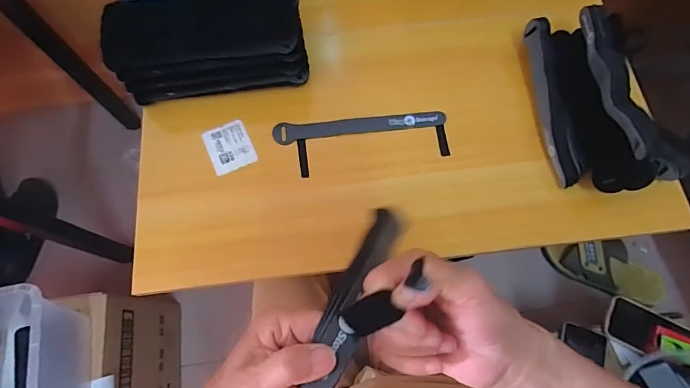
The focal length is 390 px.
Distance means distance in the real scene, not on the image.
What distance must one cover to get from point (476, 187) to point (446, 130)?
0.256 feet

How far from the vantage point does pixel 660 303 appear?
84.2cm

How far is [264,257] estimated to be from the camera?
1.349 ft

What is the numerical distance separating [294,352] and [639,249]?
39.27 inches

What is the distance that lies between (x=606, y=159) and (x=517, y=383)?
0.28 metres

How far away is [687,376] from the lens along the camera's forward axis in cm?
61.2

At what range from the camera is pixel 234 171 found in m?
0.44

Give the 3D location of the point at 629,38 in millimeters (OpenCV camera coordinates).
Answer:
(832, -457, 1153)

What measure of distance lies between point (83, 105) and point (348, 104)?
90.1 cm

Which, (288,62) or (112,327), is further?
(112,327)

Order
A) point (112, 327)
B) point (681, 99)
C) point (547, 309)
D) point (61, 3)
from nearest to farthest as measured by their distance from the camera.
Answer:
point (112, 327), point (61, 3), point (547, 309), point (681, 99)

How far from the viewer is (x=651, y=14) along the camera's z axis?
3.556 feet

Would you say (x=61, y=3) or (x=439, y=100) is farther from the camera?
(x=61, y=3)

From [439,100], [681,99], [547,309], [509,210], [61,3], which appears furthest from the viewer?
[681,99]

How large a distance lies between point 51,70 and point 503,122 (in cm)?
106.6

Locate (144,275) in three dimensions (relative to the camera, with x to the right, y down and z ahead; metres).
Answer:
(-0.204, 0.083, 0.402)

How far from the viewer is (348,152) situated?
0.45 metres

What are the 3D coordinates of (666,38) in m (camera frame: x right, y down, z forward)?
(0.885, -0.429, 1.087)

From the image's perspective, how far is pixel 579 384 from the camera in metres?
0.24

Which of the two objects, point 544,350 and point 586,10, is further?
point 586,10

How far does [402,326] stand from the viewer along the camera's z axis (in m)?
0.22

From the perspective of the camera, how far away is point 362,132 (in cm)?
46.2

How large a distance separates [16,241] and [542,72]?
1148 mm
